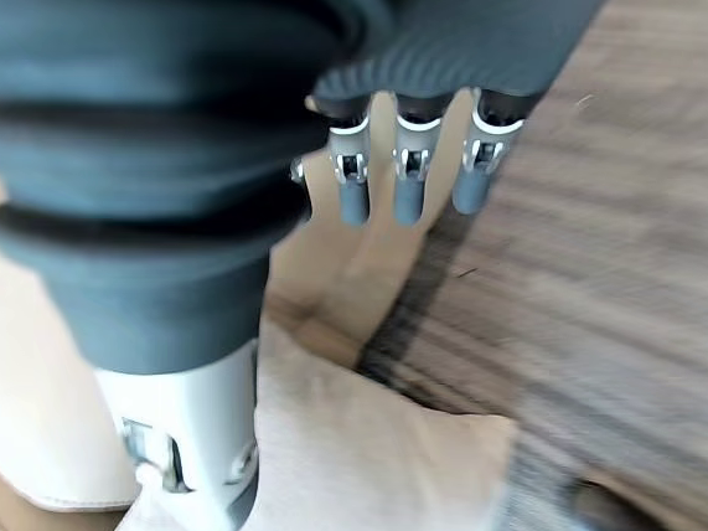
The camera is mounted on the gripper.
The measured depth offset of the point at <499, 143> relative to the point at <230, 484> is 7 cm.
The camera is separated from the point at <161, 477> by 7 cm.
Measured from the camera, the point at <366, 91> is 8 cm away.
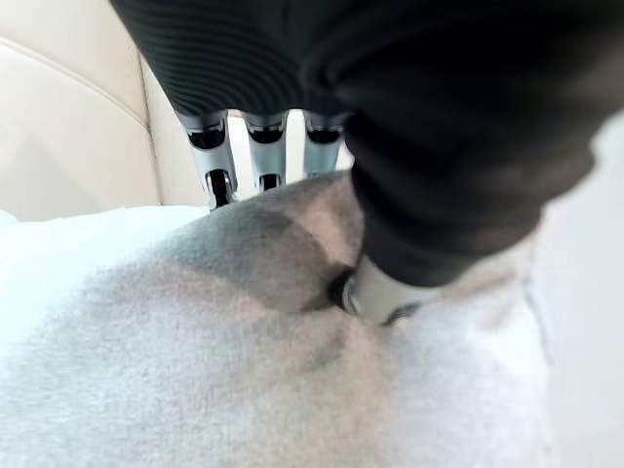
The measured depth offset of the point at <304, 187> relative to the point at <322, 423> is 3 cm.
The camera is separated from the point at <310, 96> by 8 cm.
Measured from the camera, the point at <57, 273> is 12 cm away.
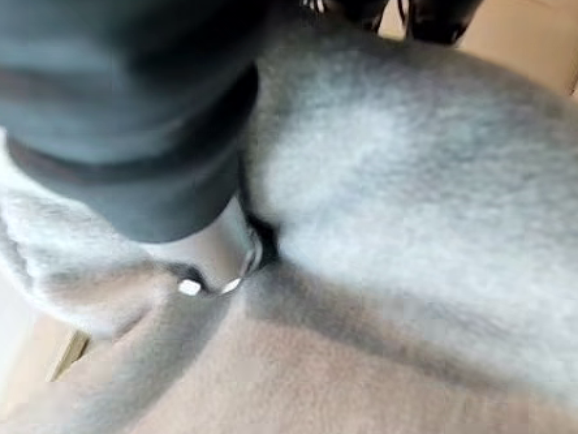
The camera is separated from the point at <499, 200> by 9 cm.
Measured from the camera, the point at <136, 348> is 10 cm away.
